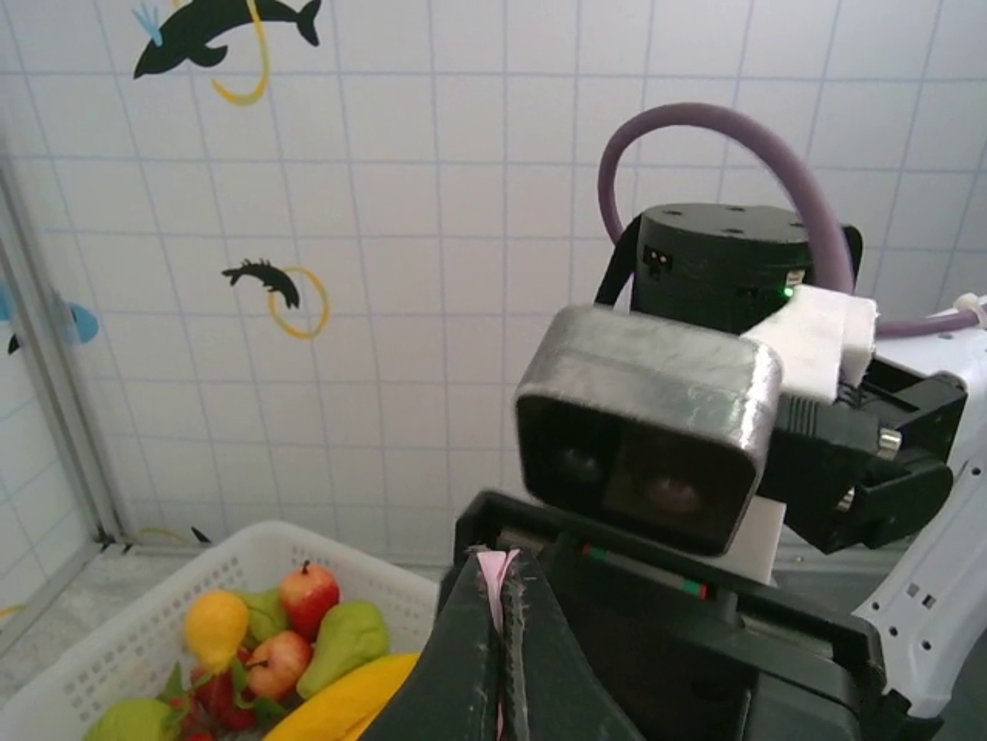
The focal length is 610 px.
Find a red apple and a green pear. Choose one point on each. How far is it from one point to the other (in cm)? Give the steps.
Red apple: pixel (309, 596), depth: about 53.2 cm
Green pear: pixel (349, 641), depth: about 50.7 cm
Gap across the image: about 5.0 cm
Depth gap = 53.2 - 50.7 = 2.5 cm
Straight-line distance = sqrt(gap across the image^2 + depth gap^2) = sqrt(5.0^2 + 2.5^2) = 5.6 cm
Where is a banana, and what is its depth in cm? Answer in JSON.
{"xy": [347, 701], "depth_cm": 47.1}
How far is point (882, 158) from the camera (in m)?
0.562
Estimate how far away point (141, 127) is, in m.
0.580
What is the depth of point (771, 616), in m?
0.136
